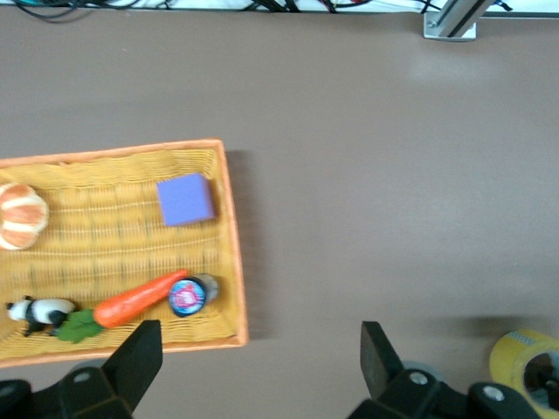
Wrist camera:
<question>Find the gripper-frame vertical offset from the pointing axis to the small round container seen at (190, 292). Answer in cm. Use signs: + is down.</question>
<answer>6.1</answer>
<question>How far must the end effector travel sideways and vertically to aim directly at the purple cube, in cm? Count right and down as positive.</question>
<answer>(-12.0, -6.0)</answer>
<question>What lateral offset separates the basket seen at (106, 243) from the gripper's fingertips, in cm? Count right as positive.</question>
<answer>-26.1</answer>
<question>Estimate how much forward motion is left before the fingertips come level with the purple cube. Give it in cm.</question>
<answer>29.7</answer>
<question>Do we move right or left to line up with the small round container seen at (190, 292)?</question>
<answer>left</answer>
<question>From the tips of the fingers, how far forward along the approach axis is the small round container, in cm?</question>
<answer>25.6</answer>
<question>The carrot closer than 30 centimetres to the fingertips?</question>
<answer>no</answer>
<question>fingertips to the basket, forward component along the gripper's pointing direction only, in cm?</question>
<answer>35.1</answer>
